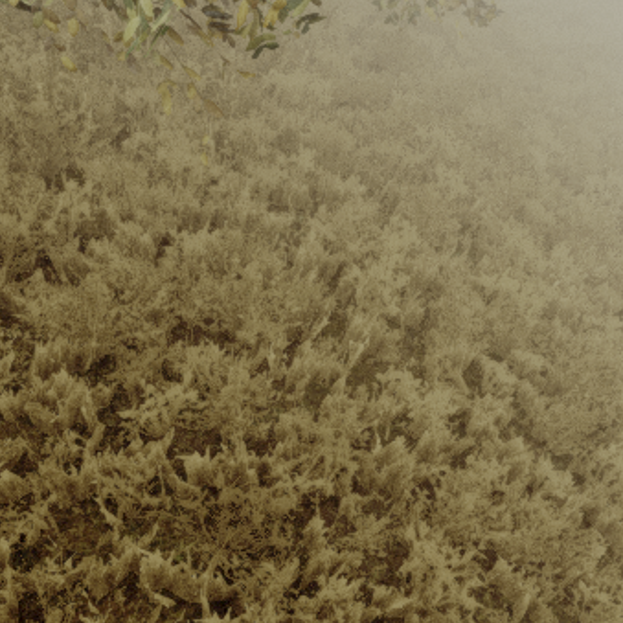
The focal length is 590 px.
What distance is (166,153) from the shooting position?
583cm

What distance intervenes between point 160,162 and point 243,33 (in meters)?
2.26

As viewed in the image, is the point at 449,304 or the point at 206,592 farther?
the point at 449,304

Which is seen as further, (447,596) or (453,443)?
(453,443)

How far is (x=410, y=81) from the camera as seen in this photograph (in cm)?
919

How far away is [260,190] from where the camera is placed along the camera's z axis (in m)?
6.22

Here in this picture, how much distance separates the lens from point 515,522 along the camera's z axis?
13.6 feet

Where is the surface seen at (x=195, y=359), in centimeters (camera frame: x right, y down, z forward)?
(-78, 35, 430)

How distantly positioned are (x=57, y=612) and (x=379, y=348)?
3.15 meters

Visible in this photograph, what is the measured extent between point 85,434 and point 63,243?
1.76 m

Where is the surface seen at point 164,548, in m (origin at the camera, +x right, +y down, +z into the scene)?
(-0.87, 1.45, 3.66)

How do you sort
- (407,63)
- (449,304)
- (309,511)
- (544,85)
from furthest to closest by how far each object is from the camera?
(544,85) → (407,63) → (449,304) → (309,511)

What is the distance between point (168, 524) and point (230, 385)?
94 centimetres

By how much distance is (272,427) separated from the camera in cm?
446

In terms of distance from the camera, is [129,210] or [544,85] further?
[544,85]

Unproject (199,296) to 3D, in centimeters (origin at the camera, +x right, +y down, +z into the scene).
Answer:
(-84, -10, 481)

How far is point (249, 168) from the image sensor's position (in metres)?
6.26

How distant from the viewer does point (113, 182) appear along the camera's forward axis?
5.41 m

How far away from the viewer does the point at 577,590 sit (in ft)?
13.0

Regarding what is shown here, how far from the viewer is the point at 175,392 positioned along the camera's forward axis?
3.87m

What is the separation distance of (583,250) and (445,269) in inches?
87.5

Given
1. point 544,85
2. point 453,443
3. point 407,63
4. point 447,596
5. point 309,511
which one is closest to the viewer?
point 447,596

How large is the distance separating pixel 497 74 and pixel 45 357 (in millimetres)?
9111
